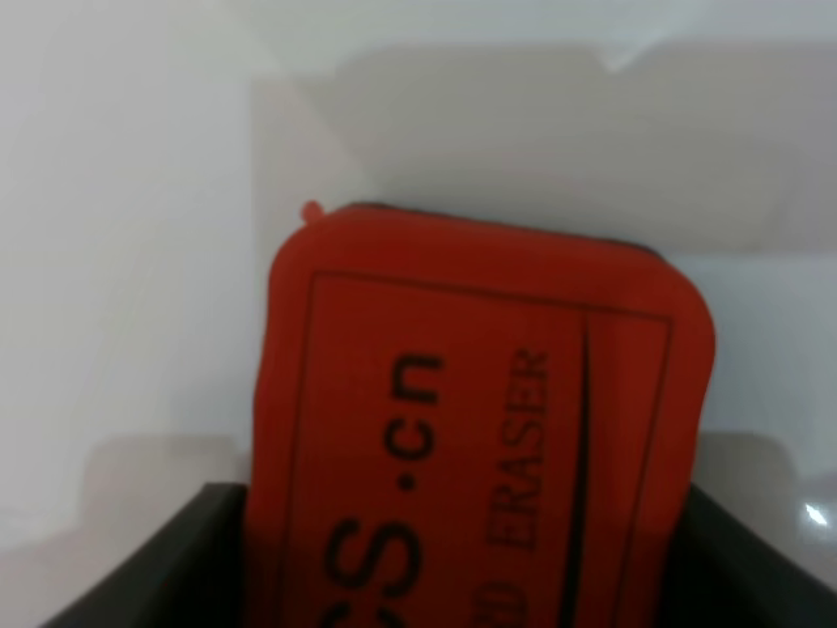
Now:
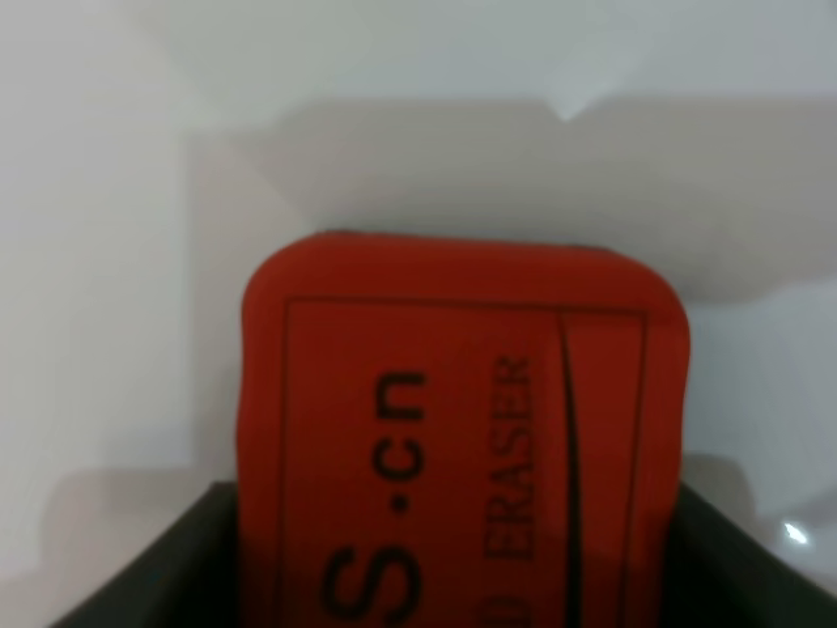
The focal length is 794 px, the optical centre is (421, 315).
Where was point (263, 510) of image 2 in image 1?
moved
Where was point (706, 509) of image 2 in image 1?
on the gripper
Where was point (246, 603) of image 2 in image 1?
on the gripper
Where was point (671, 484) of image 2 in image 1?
on the gripper
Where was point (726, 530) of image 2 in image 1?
on the gripper
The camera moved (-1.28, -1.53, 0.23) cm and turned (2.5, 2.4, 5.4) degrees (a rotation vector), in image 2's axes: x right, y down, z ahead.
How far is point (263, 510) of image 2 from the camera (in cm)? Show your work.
Match in image 1: it moved, so can't triangulate
Estimated depth ≈ 9.8 cm
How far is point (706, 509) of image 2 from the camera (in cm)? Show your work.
Match in image 1: it moves with the camera, so can't triangulate
Estimated depth ≈ 10.2 cm
